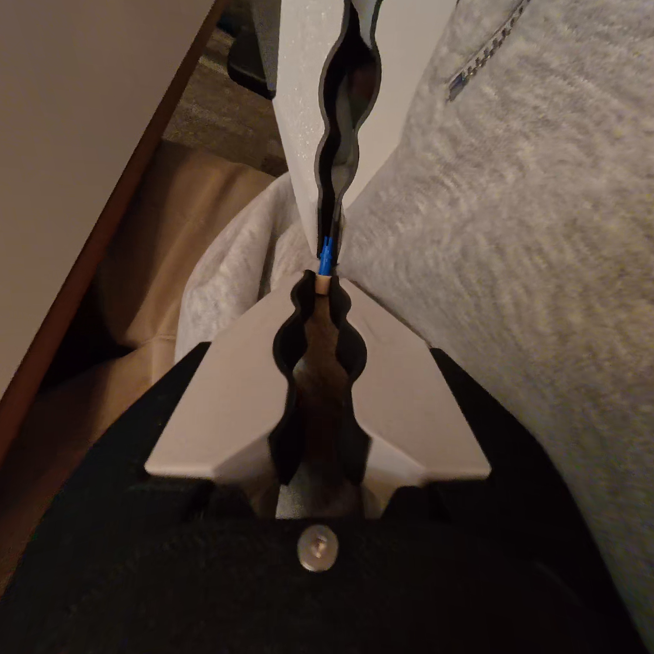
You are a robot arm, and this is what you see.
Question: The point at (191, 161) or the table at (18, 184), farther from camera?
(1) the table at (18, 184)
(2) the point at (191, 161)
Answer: (2) the point at (191, 161)

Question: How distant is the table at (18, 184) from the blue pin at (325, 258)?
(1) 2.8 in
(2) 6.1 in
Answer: (2) 6.1 in

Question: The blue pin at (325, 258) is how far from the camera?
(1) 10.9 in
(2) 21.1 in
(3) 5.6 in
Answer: (3) 5.6 in

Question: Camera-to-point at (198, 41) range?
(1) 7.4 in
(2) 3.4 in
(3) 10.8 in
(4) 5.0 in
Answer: (3) 10.8 in

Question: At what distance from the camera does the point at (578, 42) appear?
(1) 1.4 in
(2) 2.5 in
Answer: (2) 2.5 in

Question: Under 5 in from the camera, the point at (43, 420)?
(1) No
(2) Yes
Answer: (1) No

